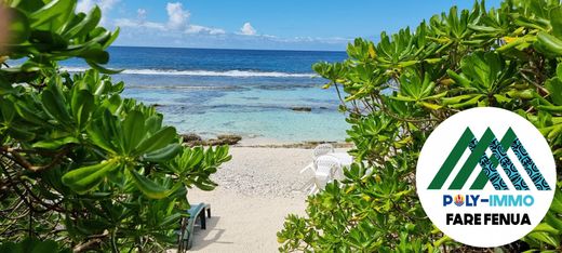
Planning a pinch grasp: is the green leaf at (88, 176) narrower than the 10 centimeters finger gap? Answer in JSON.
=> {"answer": true}
